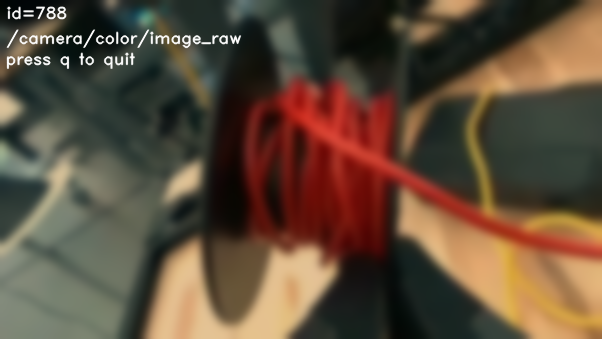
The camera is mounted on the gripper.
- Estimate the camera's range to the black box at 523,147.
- around 33.6 cm
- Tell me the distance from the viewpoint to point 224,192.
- around 10.5 cm
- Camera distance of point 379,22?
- around 48.3 cm
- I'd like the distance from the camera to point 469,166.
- around 35.6 cm
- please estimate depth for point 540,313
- around 29.3 cm
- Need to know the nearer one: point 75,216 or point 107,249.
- point 107,249
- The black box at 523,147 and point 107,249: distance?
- around 286.4 cm
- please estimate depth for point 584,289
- around 28.4 cm
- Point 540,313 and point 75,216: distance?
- around 370.1 cm
